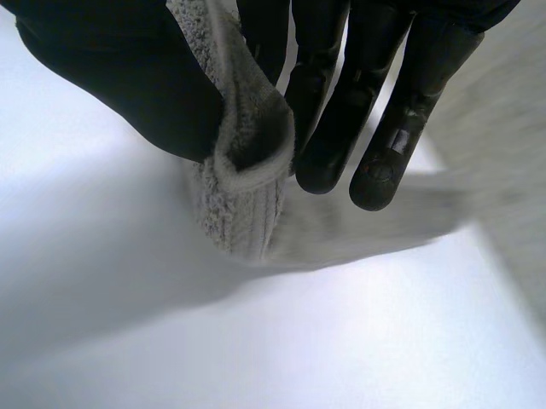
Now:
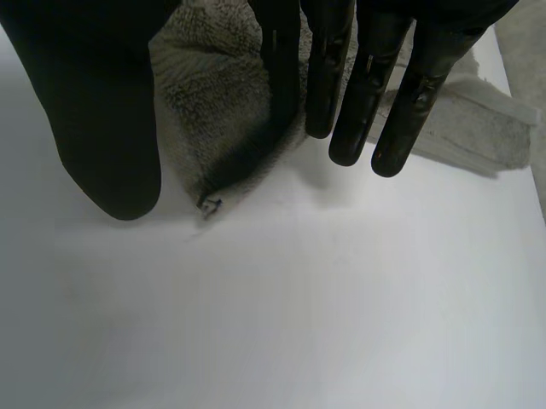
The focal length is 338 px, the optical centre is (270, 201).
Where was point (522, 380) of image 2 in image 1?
out of view
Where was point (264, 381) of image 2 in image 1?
out of view
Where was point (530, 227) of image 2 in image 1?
[496, 294]
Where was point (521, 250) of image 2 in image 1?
[496, 320]
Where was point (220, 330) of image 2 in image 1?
out of view
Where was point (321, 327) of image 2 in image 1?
out of view
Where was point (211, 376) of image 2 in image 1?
out of view
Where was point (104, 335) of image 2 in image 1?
out of view
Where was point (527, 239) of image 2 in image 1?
[497, 306]
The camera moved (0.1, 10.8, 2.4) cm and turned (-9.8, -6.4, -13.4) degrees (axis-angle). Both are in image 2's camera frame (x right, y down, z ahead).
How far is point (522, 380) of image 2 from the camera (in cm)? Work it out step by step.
Same point in image 1: out of view, so can't triangulate
Depth ≈ 44.7 cm
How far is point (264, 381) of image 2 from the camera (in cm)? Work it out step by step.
Same point in image 1: out of view, so can't triangulate
Depth ≈ 30.2 cm
